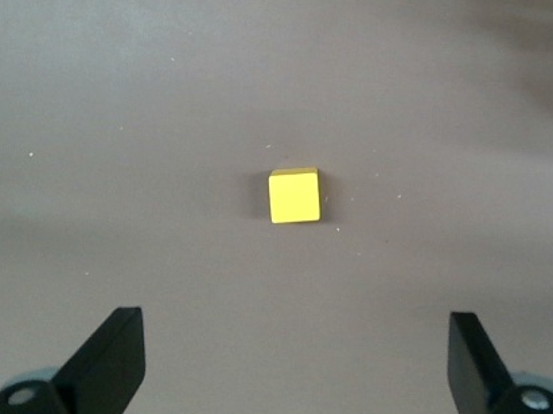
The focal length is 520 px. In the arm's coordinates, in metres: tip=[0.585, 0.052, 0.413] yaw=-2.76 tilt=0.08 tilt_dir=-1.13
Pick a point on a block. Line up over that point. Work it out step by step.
Block: pixel (293, 195)
Going straight down, the gripper lands at: (324, 175)
Error right in the image ≈ -0.031 m
Error up in the image ≈ -0.016 m
Image right, in the arm's axes = (cos(yaw), sin(yaw)) = (cos(-2.76), sin(-2.76)) = (-0.928, -0.372)
Image up, in the arm's axes = (-sin(yaw), cos(yaw)) = (0.372, -0.928)
Move = error right × image right + error up × image up = -0.031 × (-0.928, -0.372) + (-0.016) × (0.372, -0.928) = (0.023, 0.026) m
Target = tip + move = (0.585, 0.052) + (0.023, 0.026) = (0.608, 0.078) m
Distance to move = √(0.023² + 0.026²) = 0.035 m
Lined up before moving (within 0.02 m)? 0.035 ≥ 0.02, so no
